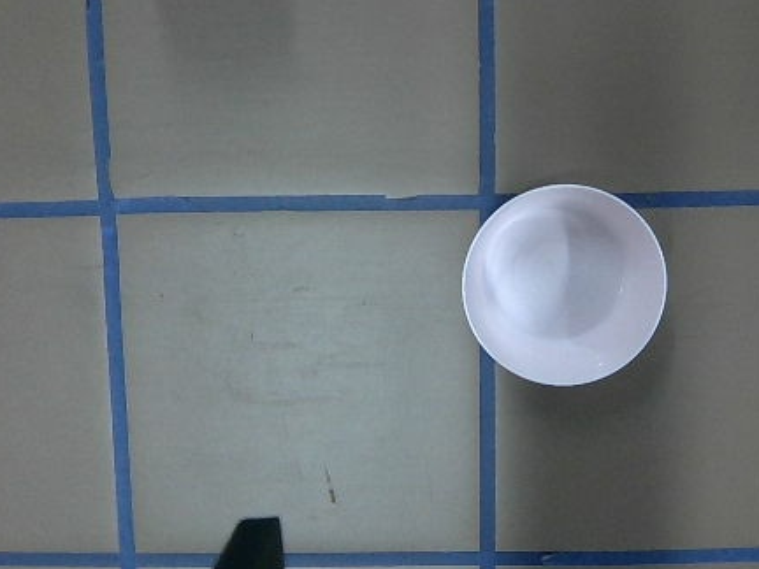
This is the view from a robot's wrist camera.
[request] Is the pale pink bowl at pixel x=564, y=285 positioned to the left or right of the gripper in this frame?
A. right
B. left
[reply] A. right
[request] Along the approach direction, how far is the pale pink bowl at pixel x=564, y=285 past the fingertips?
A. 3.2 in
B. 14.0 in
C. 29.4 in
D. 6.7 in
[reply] B. 14.0 in
